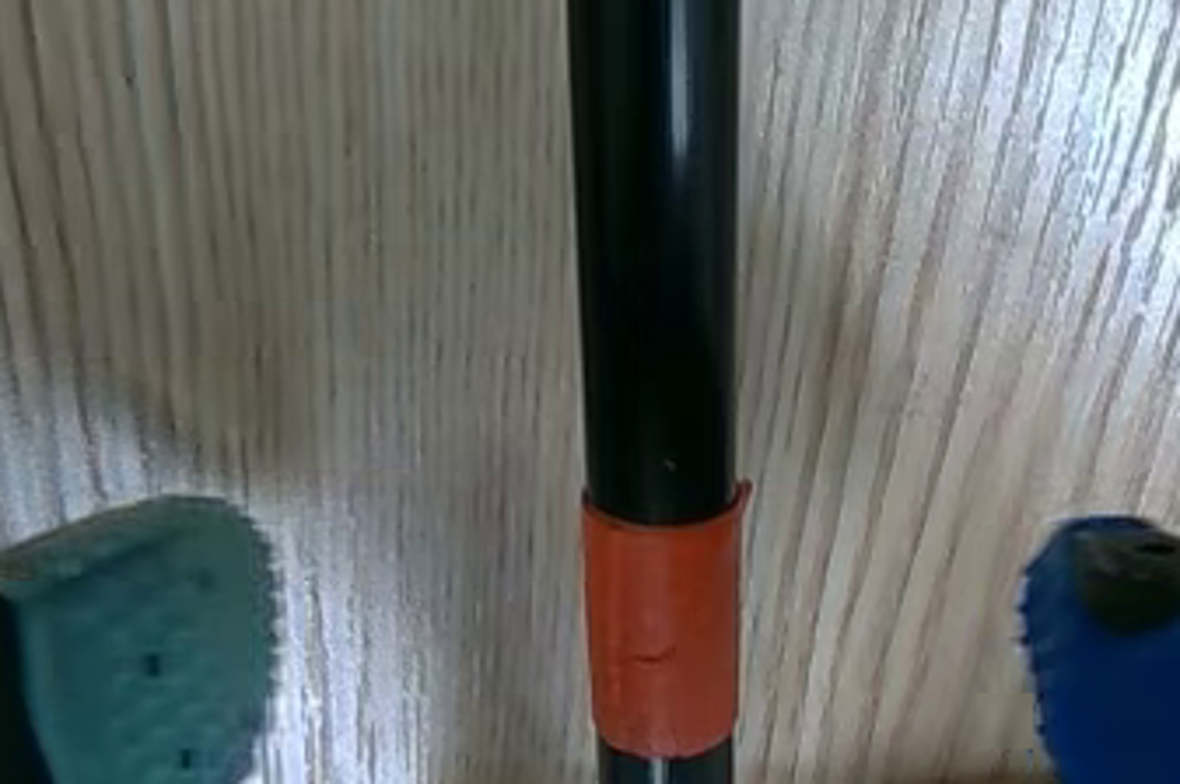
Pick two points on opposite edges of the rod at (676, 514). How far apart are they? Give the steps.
Real span: about 1.1 cm
Endpoints: (586, 514), (733, 514)
Apparent span = 733 - 586 = 147 px
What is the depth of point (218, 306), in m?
0.114
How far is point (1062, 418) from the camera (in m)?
0.138
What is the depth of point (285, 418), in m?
0.121
